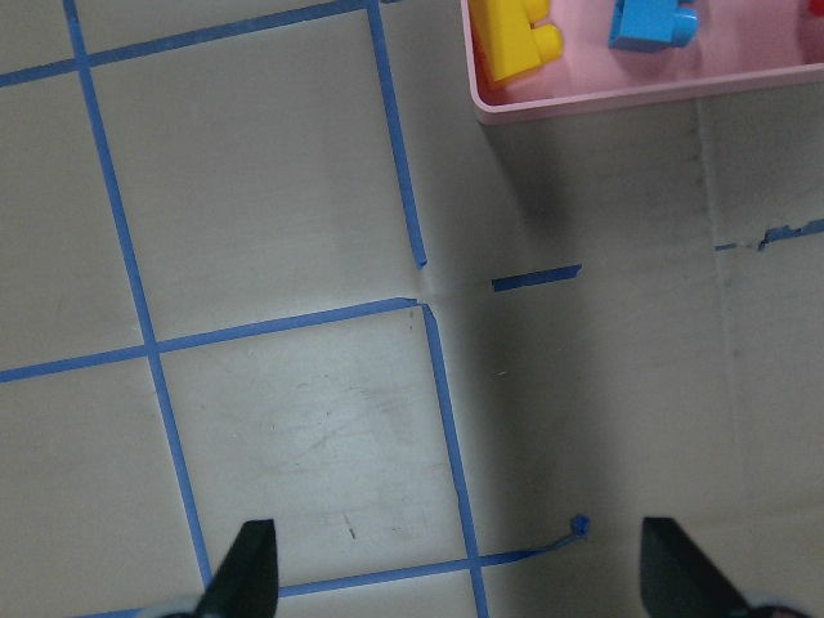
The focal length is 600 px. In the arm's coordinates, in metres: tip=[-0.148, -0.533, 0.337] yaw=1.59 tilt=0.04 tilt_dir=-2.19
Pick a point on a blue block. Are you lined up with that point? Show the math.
Blue block: pixel (645, 25)
Where the gripper would land: (446, 342)
Offset right in the image ≈ 0.148 m
Offset up in the image ≈ 0.234 m
Image right, in the arm's axes = (cos(yaw), sin(yaw)) = (cos(1.59), sin(1.59)) = (-0.019, 1.000)
Image up, in the arm's axes = (-sin(yaw), cos(yaw)) = (-1.000, -0.019)
Move = offset right * image right + offset up * image up = 0.148 * (-0.019, 1.000) + 0.234 * (-1.000, -0.019) = (-0.237, 0.144) m
New position = tip + move = (-0.148, -0.533) + (-0.237, 0.144) = (-0.385, -0.389) m
Length of the move = sqrt((-0.237)^2 + 0.144^2) = 0.277 m
Lined up (within 0.02 m)? 0.277 >= 0.02, so no
